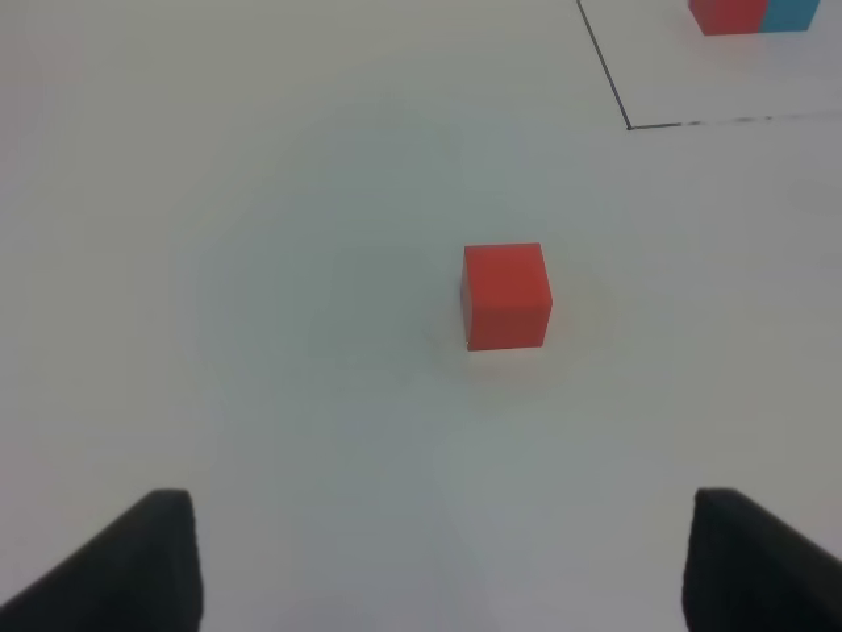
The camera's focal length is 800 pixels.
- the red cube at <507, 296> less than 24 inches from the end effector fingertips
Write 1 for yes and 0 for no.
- 1
